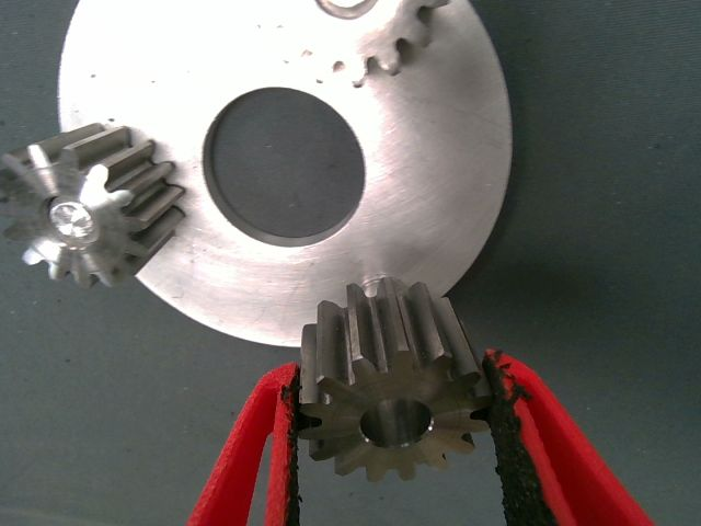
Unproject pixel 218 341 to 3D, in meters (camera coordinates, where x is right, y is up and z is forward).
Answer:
(-0.056, -0.034, 0.169)

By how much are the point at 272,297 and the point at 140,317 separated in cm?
5.7

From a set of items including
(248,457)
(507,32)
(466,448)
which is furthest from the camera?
(507,32)

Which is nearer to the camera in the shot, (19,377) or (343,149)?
(343,149)

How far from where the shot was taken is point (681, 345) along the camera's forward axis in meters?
0.166

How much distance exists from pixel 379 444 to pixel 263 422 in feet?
0.091

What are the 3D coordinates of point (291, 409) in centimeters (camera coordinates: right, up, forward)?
(-1.3, -2.9, 8.1)

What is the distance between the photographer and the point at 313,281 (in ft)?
0.486

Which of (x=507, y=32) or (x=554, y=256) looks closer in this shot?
(x=507, y=32)

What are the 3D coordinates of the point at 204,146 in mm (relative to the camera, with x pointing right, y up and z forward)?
(-47, 34, 127)

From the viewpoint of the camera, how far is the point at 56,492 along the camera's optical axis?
0.221m

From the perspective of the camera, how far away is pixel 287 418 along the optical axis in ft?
0.253

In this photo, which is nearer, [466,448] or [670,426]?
[466,448]

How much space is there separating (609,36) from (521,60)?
25 millimetres

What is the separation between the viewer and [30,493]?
222 millimetres

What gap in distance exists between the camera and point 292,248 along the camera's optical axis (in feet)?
0.468

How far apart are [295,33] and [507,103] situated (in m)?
0.064

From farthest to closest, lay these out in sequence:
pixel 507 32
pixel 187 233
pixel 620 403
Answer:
pixel 620 403
pixel 187 233
pixel 507 32

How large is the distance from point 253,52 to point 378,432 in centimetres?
10.3

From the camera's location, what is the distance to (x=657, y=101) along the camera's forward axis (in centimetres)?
12.5

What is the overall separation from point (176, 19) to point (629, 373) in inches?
8.08

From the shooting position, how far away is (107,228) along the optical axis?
110 mm

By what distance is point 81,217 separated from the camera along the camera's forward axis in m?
0.111
